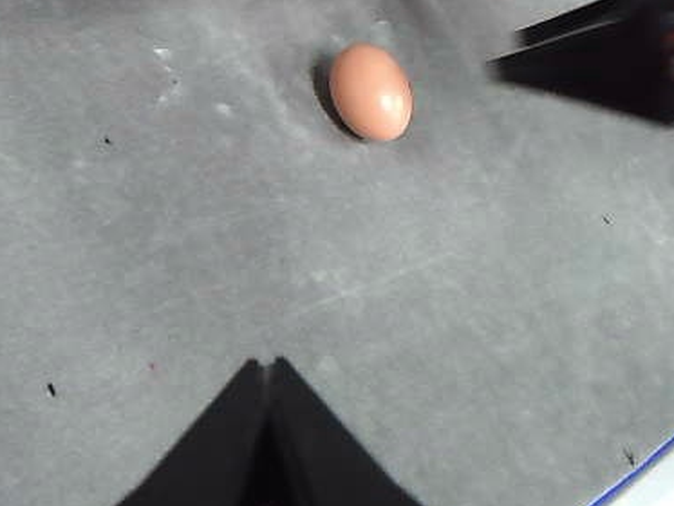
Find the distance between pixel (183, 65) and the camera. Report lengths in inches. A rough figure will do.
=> 17
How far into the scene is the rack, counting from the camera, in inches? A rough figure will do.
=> Not found
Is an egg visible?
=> Yes
